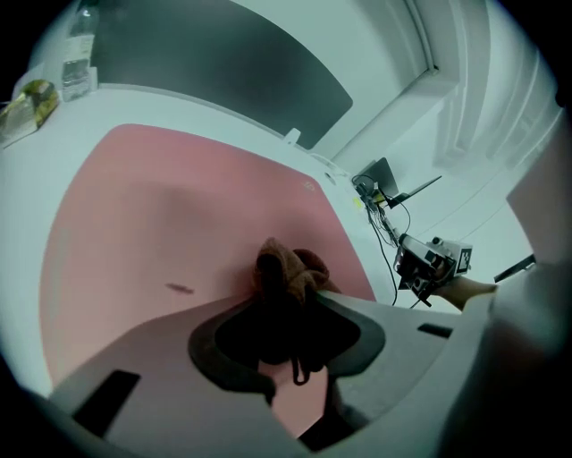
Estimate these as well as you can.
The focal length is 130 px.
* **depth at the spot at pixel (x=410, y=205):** 120 centimeters
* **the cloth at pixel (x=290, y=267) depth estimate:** 9 centimeters
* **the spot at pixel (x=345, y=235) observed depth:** 30 centimeters
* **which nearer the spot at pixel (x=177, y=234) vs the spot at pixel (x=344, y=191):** the spot at pixel (x=177, y=234)
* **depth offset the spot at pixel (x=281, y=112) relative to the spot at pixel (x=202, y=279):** 22 centimeters
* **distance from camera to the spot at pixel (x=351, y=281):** 22 centimeters
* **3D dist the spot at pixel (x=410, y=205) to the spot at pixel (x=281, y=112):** 168 centimeters
